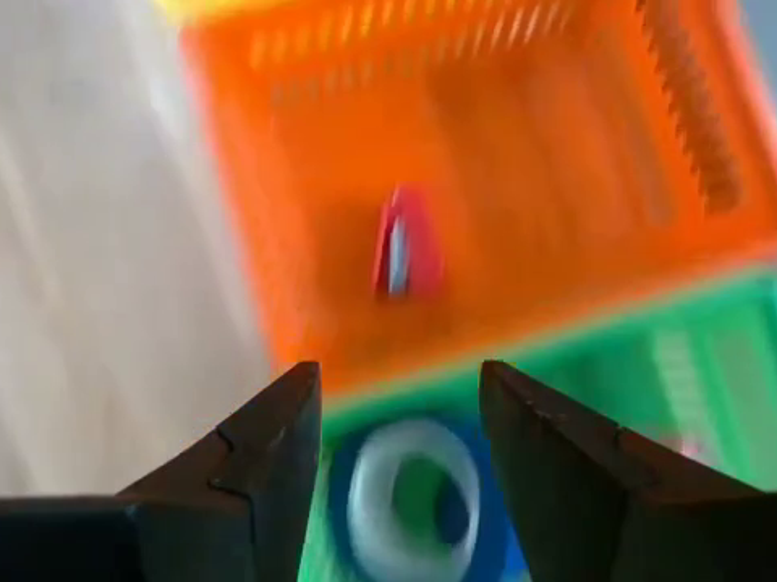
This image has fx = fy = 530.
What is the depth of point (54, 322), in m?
0.194
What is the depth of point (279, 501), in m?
0.071
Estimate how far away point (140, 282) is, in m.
0.195
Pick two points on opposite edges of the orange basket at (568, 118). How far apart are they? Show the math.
True span ≈ 15.2 cm
Edges: (237, 218), (754, 72)
Span in pixels = sqrt((754 - 237)^2 + (218 - 72)^2) = 537 px
